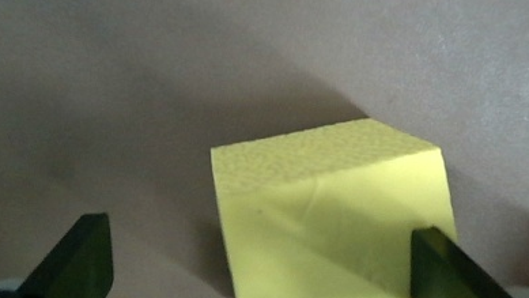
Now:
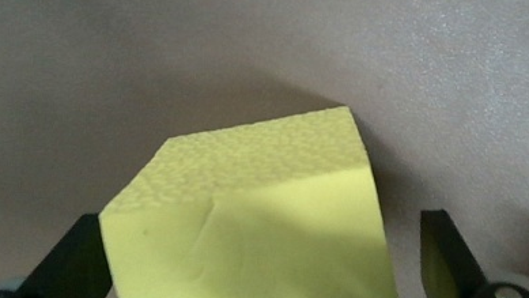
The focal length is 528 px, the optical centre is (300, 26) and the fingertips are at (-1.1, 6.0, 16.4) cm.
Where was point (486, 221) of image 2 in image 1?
[486, 217]
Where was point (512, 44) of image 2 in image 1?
[503, 61]
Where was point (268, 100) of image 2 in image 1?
[292, 115]
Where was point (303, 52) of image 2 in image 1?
[322, 72]
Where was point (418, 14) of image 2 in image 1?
[421, 37]
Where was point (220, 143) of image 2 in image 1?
[273, 148]
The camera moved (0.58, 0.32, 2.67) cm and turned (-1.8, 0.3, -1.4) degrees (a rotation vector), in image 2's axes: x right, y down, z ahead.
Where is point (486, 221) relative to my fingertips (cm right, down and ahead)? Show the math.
Same point in image 1: (486, 217)
Lens distortion: small, but the shift is too small to rely on once the turn is undone
Estimated depth ≈ 17.2 cm
Right of the camera = (x − centre x) × depth / focal length = (486 − 300) × 17.2 / 528 = 6.1 cm
Down from the camera = (y − centre y) × depth / focal length = (221 − 26) × 17.2 / 528 = 6.4 cm
Offset = (right, down, depth) − fingertips = (6.1, 6.4, 17.2) − (-1.1, 6.0, 16.4) = (7.2, 0.4, 0.8) cm
Between the fingers? no
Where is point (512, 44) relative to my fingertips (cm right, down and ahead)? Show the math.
Same point in image 1: (503, 61)
Lens distortion: small
Without the rotation = (503, 61) rotated by (1.8, -0.3, 1.4) degrees = (499, 49)
Parallax in x = 499 − 512 = -13 px
Pixels from centre = 499 − 300 = 199 px
Depth = (focal length × move right − pixels from centre × move ahead) / parallax = (528 × 0.58 − 199 × 2.67) / (-13) = (306.24 − 531.33) / (-13) = -225.09 / (-13) = 17.3 cm
Right of the camera = (x − centre x) × depth / focal length = (512 − 300) × 17.3 / 528 = 6.9 cm
Down from the camera = (y − centre y) × depth / focal length = (44 − 26) × 17.3 / 528 = 0.6 cm
Offset = (right, down, depth) − fingertips = (6.9, 0.6, 17.3) − (-1.1, 6.0, 16.4) = (8.0, -5.4, 0.9) cm
Between the fingers? no
